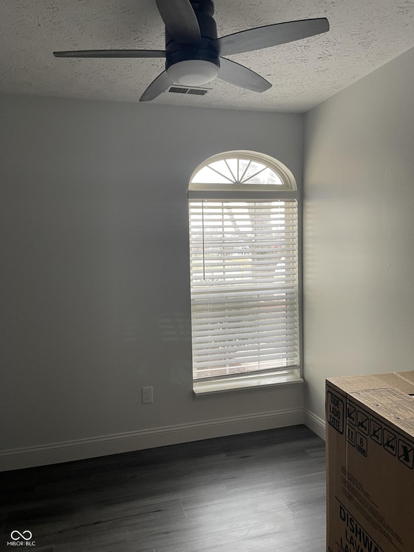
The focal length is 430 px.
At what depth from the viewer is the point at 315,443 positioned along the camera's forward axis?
10.7 ft

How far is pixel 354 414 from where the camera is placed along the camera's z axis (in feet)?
5.21

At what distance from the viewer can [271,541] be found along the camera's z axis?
219 centimetres

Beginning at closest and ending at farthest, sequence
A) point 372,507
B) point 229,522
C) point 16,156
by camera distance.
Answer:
point 372,507 < point 229,522 < point 16,156

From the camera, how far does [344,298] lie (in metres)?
3.04

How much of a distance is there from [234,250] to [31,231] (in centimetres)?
151

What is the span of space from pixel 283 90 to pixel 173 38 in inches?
57.9

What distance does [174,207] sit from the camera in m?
3.23

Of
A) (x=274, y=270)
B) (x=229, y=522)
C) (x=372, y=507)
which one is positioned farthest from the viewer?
(x=274, y=270)

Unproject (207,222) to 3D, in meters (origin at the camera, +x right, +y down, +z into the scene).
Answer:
(0.01, -0.42, 3.36)

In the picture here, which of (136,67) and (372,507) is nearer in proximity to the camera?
(372,507)

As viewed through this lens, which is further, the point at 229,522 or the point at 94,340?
the point at 94,340

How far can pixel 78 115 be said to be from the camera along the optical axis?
2996 mm

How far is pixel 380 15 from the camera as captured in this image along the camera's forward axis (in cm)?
196

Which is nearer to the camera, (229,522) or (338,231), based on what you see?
(229,522)

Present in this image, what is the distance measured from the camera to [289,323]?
363 centimetres

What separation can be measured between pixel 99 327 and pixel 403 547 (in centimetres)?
231

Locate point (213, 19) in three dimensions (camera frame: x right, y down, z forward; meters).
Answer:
(0.03, -1.08, 1.80)

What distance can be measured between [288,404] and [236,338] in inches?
29.4

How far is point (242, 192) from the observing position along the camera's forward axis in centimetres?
342

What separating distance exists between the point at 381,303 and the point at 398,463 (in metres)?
1.44

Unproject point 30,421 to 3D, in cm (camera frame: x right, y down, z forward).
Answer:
(-124, 102, 300)

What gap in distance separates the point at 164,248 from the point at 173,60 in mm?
1657
